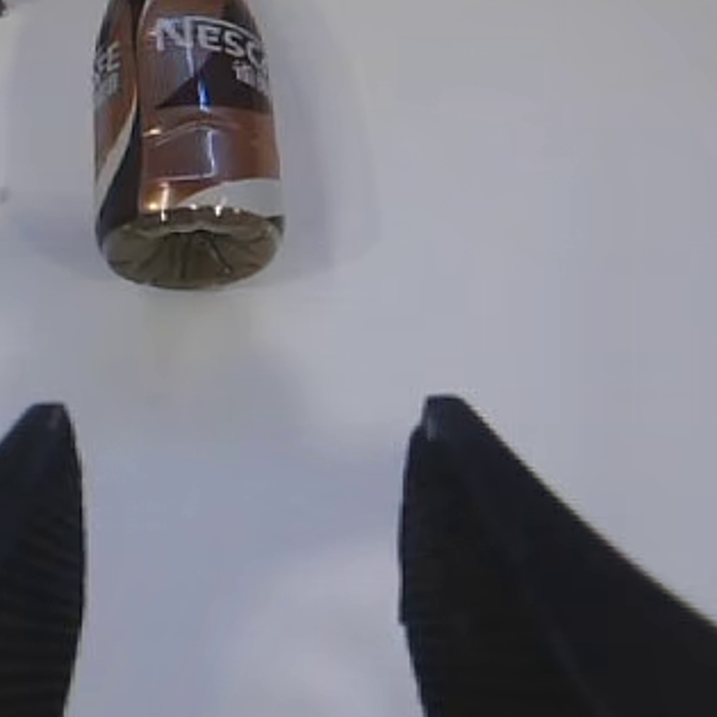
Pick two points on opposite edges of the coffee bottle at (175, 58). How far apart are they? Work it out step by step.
Actual span ≈ 5.5 cm
Edges: (93, 60), (266, 57)
Span in pixels = √((266 - 93)² + (60 - 57)²) = 173 px
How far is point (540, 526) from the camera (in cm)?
8.9
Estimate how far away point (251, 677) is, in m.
0.322
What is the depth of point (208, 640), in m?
0.326
